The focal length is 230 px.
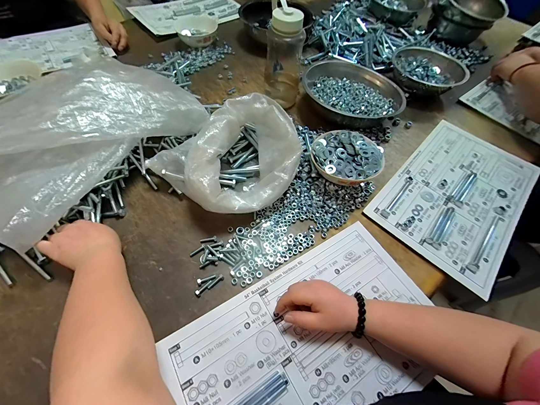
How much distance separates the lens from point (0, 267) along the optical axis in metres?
0.37

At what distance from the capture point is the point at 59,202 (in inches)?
13.43

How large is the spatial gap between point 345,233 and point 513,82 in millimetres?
755

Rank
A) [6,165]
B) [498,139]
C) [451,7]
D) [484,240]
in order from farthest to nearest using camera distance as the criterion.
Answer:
[451,7]
[498,139]
[484,240]
[6,165]

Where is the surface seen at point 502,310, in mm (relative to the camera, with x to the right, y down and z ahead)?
(1166, 541, 1153)

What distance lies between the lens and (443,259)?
0.42 meters

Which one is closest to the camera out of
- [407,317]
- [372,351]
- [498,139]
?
[407,317]

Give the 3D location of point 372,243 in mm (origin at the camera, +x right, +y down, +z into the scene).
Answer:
(189, 75, 422)

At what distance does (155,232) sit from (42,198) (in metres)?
0.16

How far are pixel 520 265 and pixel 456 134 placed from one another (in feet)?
2.07

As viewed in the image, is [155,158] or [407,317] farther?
[155,158]

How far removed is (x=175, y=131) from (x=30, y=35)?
0.74 metres

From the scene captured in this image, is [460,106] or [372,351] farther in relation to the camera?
[460,106]

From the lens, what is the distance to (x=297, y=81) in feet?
2.00

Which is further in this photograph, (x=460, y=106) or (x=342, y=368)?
(x=460, y=106)

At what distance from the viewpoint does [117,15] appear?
1.84 meters

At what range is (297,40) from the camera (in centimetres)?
52.4

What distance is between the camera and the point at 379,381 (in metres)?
0.32

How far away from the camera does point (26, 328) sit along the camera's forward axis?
0.33 metres

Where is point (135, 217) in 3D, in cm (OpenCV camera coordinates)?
(-25.3, 2.8, 43.2)

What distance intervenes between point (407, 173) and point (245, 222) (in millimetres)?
384

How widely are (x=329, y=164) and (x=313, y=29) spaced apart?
2.041 feet

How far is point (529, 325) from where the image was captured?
116.2 centimetres
